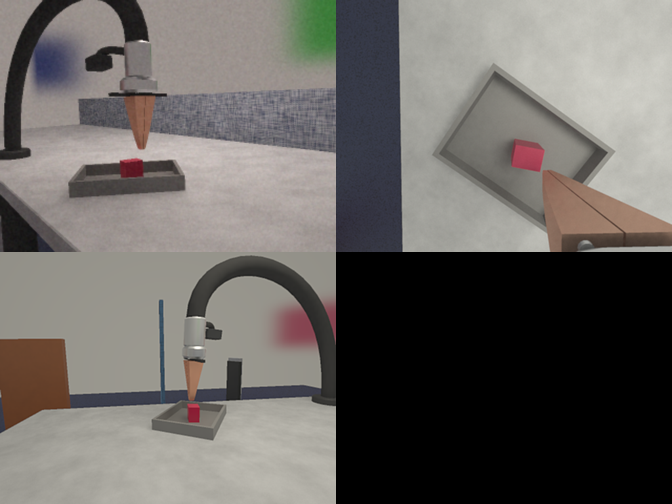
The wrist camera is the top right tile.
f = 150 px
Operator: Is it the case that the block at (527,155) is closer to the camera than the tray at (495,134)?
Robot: yes
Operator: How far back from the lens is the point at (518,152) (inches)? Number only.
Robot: 6.4
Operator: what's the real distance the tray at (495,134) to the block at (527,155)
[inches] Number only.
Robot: 2.2
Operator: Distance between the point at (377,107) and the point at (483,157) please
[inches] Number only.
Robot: 48.1
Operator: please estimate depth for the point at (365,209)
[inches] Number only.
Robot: 44.2
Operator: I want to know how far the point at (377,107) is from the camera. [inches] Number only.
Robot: 40.8
